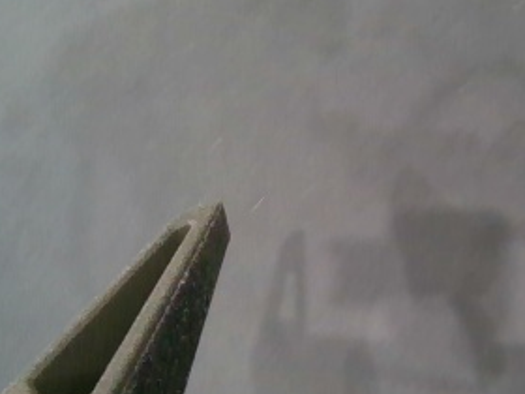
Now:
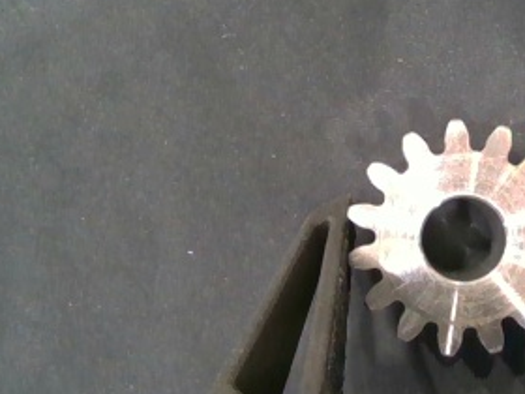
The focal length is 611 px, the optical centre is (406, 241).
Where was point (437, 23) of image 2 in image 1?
out of view
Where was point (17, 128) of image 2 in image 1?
out of view
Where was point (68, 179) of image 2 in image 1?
out of view
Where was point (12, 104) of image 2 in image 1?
out of view
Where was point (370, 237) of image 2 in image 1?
out of view
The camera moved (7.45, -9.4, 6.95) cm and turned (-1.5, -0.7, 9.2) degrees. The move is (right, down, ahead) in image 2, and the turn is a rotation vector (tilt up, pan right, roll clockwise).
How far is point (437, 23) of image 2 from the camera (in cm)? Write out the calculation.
In image 1: out of view, so can't triangulate
Depth by eye ≈ 13.0 cm
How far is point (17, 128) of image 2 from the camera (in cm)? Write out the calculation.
In image 1: out of view, so can't triangulate
Depth by eye ≈ 13.2 cm
